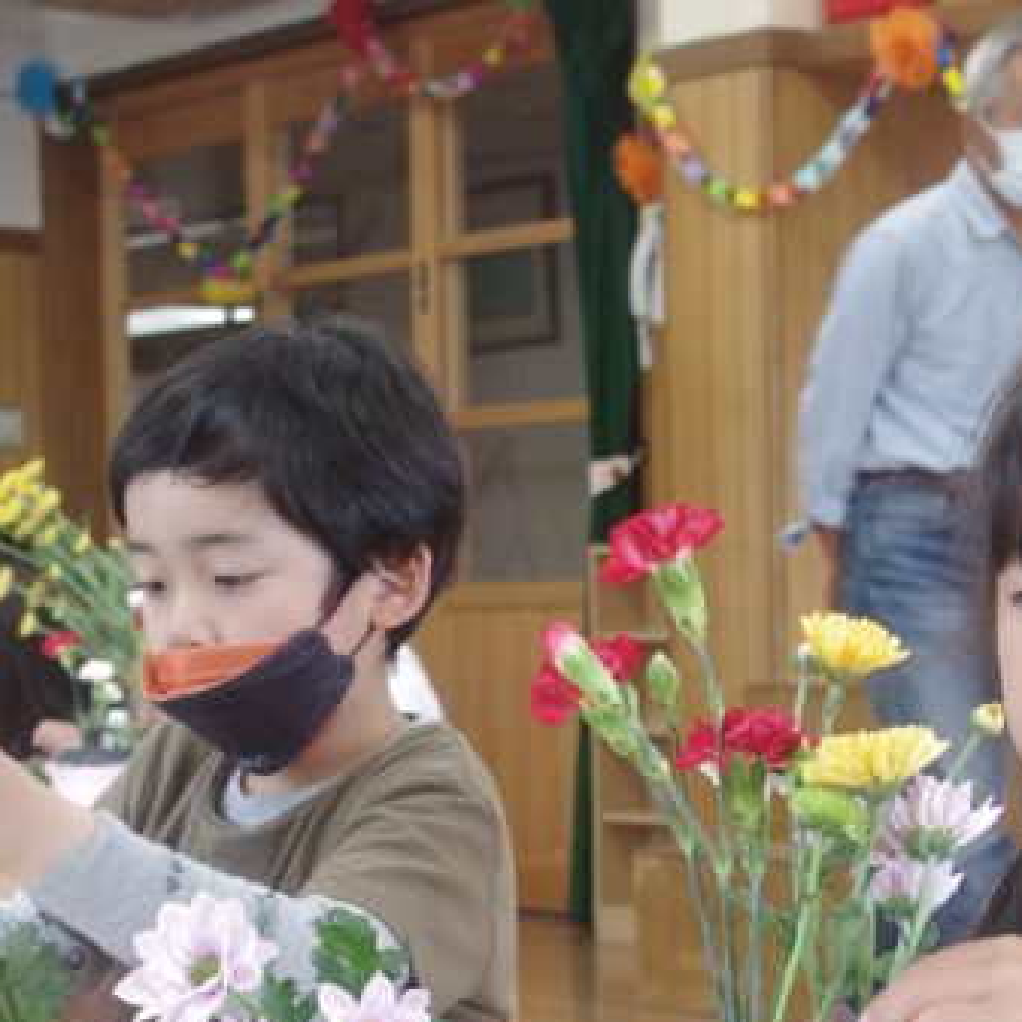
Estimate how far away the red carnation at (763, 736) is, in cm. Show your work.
Opposite edges: (723, 739), (803, 739)
Physical size ≈ 2.8 cm
Size in pixels = 803 - 723 = 80 px
Focal length ≈ 2960 px
Depth = focal length × physical size / size in pixels = 2960 × 2.8 / 80 = 103.6 cm
